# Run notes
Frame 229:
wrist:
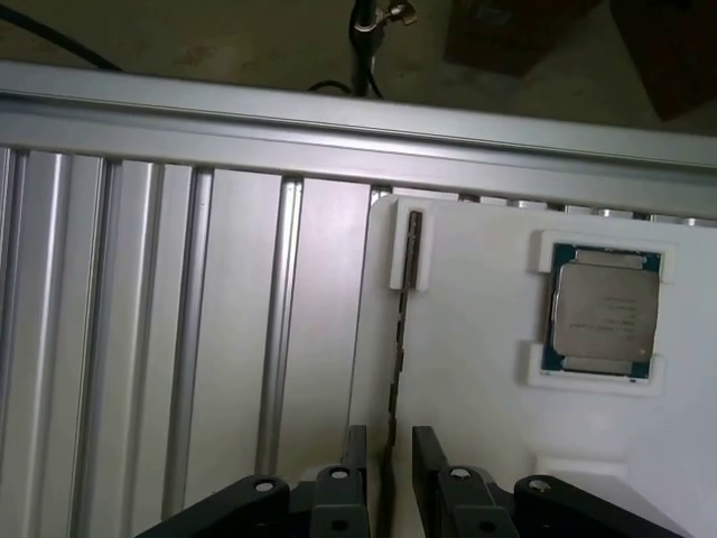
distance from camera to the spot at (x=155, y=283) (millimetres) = 194
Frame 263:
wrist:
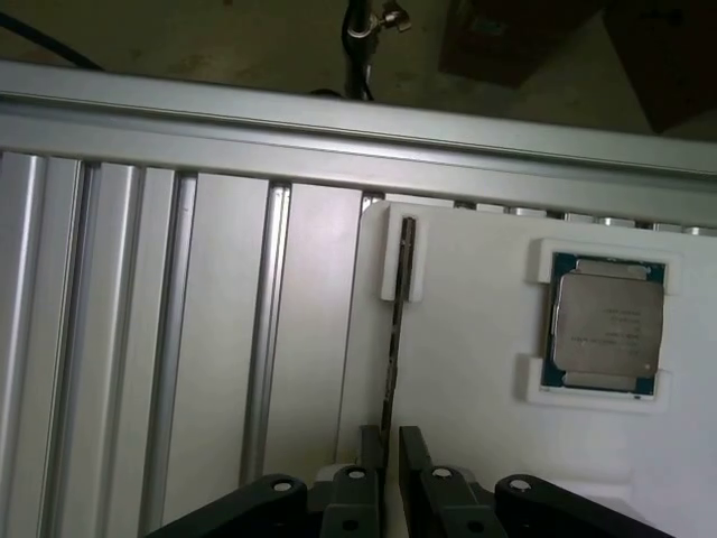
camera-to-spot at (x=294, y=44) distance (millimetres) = 1051
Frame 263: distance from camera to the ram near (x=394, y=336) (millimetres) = 171
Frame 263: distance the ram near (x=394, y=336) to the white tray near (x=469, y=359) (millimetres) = 35
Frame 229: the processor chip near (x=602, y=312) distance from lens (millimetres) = 178
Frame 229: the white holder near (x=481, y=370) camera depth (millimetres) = 190
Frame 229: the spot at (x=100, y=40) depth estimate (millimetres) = 1041
